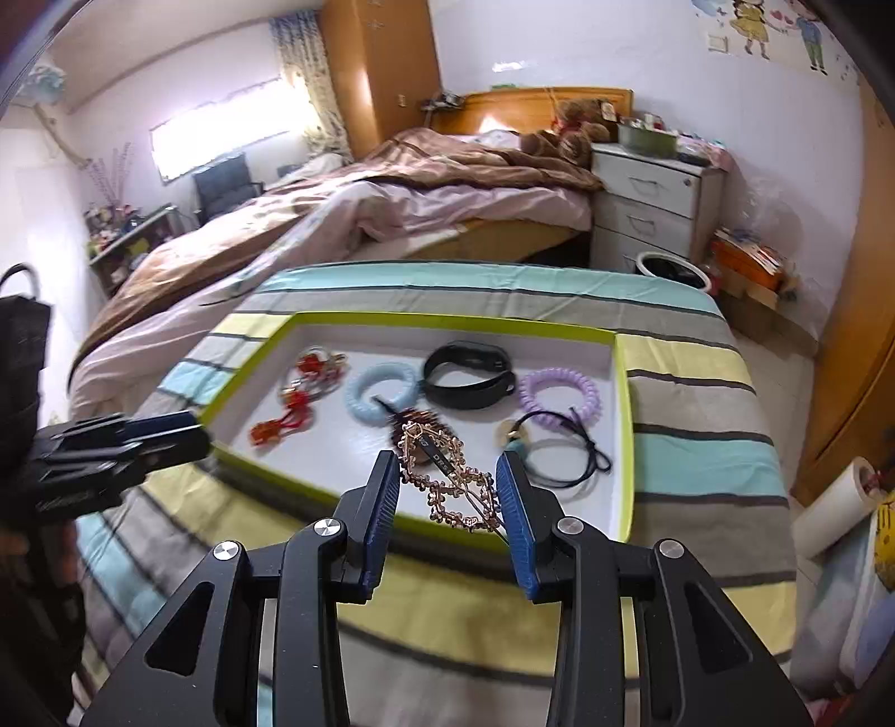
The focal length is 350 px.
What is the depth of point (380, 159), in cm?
179.6
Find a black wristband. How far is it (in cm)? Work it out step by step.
Pixel: (467, 354)
Endpoints: (423, 371), (516, 380)
Apparent size = √((516 − 423)² + (380 − 371)²) = 93 px
Physical size ≈ 6.7 cm
Depth = focal length × physical size ÷ apparent size = 350 × 6.7 ÷ 93 = 25.2 cm
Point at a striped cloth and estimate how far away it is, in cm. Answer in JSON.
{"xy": [446, 647], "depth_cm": 12.2}
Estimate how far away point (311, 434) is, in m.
0.226
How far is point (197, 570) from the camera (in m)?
0.054
